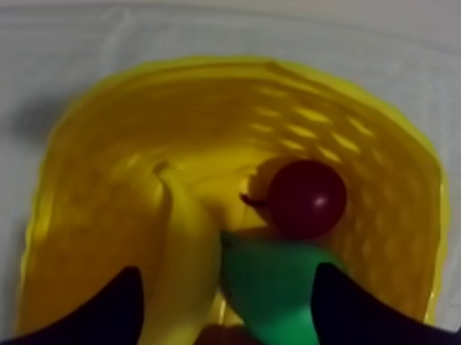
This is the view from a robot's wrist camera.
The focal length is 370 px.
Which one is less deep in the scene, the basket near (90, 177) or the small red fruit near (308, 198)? the basket
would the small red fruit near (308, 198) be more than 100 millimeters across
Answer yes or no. no
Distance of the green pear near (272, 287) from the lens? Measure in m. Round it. 0.21 meters
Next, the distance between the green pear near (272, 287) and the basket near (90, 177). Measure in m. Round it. 0.12 meters
